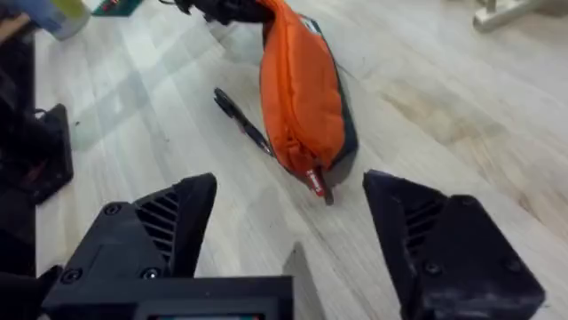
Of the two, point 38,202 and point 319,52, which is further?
point 38,202

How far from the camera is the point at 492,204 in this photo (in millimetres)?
244

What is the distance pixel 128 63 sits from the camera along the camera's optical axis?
22.93 inches

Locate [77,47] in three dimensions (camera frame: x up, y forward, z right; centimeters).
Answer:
(23.8, 71.3, -46.3)

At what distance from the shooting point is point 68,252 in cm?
39.9

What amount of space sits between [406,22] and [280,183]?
23.5cm

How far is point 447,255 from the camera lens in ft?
0.370

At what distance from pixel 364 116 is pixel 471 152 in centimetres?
10.3

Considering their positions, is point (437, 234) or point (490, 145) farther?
point (490, 145)

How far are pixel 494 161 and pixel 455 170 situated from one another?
2.9 cm

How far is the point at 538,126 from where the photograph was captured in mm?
259

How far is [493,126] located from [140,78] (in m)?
0.505

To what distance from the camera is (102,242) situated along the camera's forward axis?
124 mm

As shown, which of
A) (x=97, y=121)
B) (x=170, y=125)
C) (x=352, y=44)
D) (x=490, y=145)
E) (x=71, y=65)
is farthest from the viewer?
(x=71, y=65)

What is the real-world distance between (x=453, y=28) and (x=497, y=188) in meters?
0.184

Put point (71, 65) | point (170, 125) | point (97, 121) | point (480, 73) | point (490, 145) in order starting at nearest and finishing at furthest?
point (490, 145)
point (480, 73)
point (170, 125)
point (97, 121)
point (71, 65)

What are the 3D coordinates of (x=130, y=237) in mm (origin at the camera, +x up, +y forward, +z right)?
(-32, 125, -61)

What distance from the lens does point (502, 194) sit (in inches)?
9.63

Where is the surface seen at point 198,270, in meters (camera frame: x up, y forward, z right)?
(-0.112, 0.315, -0.087)

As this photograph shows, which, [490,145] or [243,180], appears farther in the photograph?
[243,180]

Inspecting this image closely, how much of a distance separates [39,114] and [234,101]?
0.455 metres

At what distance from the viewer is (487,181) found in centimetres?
25.3

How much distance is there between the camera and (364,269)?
0.256 metres
